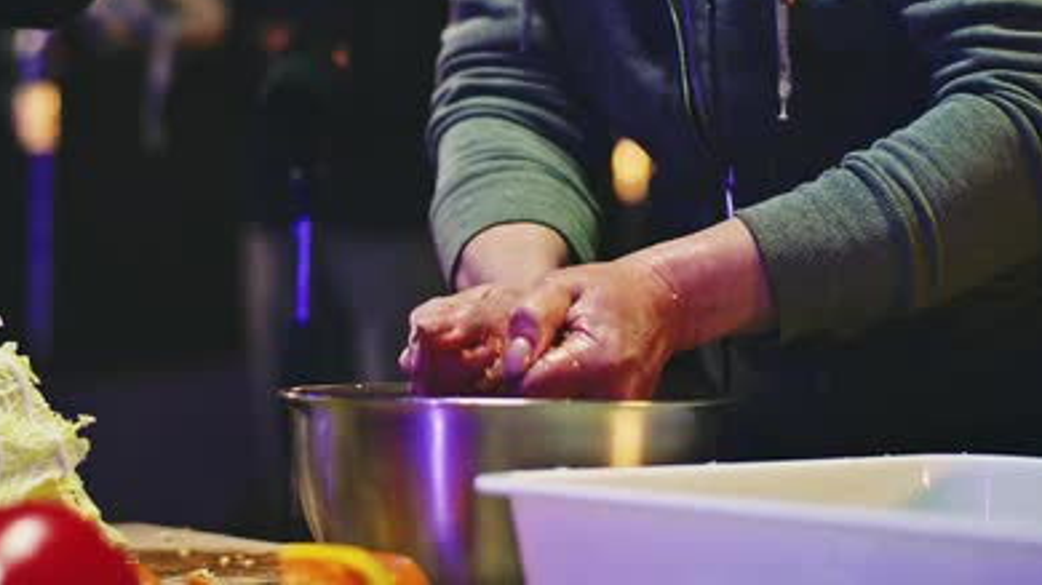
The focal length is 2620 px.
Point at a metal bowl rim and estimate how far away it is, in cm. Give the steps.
Pixel: (407, 399)
Edge pixels: (279, 394), (733, 404)
Size in pixels = √((733 - 279)² + (404 - 394)²) = 454 px
Physical size ≈ 25.9 cm
Distance = focal length · physical size / size in pixels = 2620 · 25.9 / 454 = 149.5 cm
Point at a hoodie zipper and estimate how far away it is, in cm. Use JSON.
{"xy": [690, 12], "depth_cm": 174.1}
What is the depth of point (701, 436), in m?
1.41
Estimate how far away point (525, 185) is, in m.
1.78
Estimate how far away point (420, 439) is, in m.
1.36
